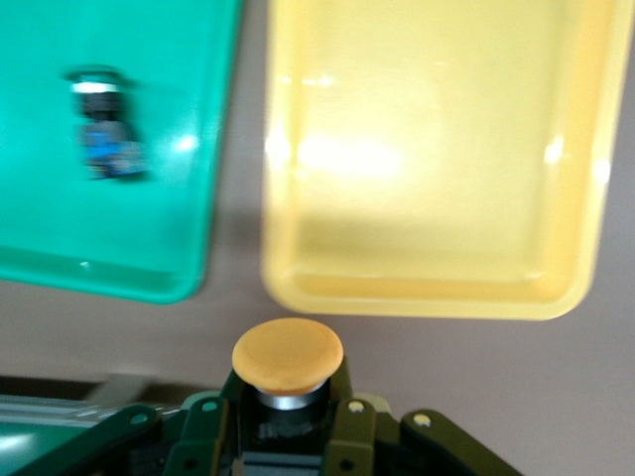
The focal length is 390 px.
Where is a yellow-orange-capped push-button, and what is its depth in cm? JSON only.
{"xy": [285, 356], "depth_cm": 13.6}
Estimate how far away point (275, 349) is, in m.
0.14
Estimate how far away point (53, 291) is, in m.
0.32
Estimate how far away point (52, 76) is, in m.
0.30
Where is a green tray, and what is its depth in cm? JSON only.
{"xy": [115, 237], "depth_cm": 31.6}
